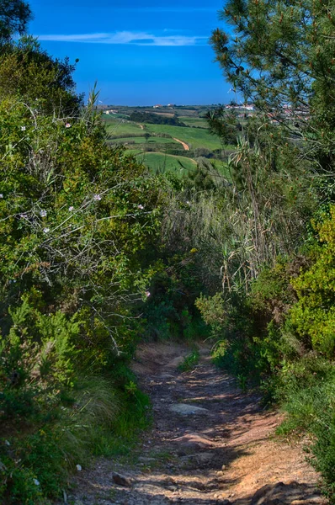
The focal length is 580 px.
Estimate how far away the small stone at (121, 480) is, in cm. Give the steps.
Endpoints: (111, 476), (131, 485)
Physical size: about 19.4 cm
Apparent size = sqrt((131 - 111)^2 + (485 - 476)^2) = 22 px
Depth = focal length * physical size / apparent size = 580 * 19.4 / 22 = 511.5 cm
